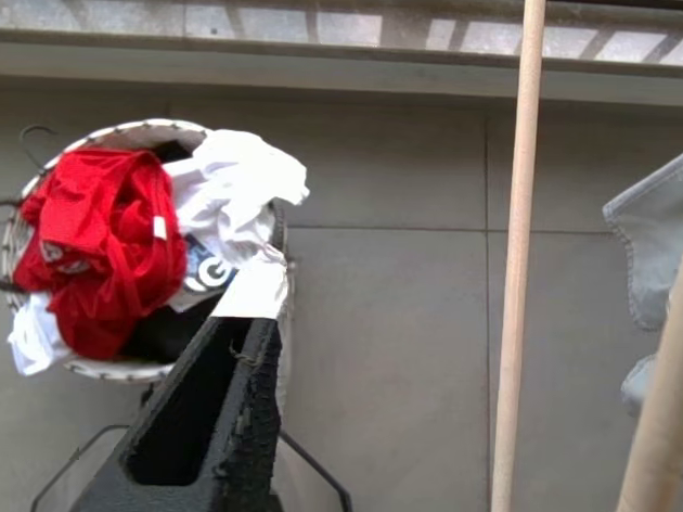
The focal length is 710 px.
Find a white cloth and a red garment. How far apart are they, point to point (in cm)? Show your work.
White cloth: pixel (42, 350), depth ≈ 91.6 cm
Red garment: pixel (105, 253), depth ≈ 84.8 cm
Offset in the image plane ≈ 16.8 cm
Depth offset = 91.6 - 84.8 = 6.8 cm
Distance = √(offset in the image plane² + depth offset²) = √(16.8² + 6.8²) = 18.1 cm
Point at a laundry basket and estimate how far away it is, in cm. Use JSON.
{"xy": [134, 136], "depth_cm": 94.7}
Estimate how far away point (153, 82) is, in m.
1.242
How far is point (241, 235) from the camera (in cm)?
93.0
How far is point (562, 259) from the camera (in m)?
1.330
